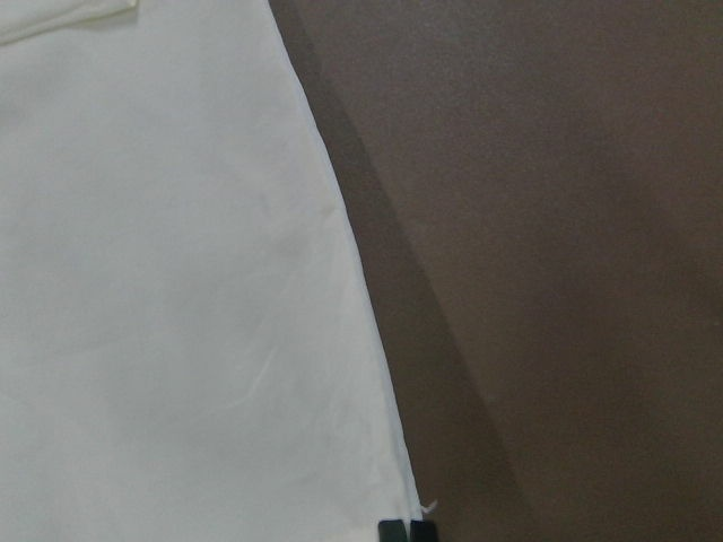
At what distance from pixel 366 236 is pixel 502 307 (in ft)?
0.18

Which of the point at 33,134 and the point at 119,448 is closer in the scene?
the point at 119,448

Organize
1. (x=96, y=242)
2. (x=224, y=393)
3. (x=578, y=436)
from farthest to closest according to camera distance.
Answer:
(x=96, y=242)
(x=224, y=393)
(x=578, y=436)

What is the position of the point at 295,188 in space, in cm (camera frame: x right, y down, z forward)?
(-2.7, -3.2, 20.5)

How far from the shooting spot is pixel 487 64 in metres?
0.20

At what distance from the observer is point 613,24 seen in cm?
19.5

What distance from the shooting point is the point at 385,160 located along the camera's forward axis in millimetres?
201

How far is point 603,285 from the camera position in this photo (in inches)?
6.91

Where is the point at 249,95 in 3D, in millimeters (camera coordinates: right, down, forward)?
(-48, -73, 218)

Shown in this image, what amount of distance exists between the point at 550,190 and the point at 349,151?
0.08 m

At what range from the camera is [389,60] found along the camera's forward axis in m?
0.21

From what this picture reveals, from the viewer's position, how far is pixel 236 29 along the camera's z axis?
227 millimetres

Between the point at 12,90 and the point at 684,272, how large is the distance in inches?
11.46

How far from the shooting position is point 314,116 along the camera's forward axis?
0.693ft

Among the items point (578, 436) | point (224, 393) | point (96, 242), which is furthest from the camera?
point (96, 242)

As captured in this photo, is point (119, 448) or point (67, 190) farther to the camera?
point (67, 190)

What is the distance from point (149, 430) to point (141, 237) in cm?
7.6

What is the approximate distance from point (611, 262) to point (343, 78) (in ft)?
0.41

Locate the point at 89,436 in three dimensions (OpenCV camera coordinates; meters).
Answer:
(-0.104, 0.064, 0.199)

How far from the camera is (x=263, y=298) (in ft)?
0.65

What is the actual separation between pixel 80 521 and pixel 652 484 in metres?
0.20

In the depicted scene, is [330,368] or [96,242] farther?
[96,242]

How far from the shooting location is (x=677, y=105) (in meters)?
0.18
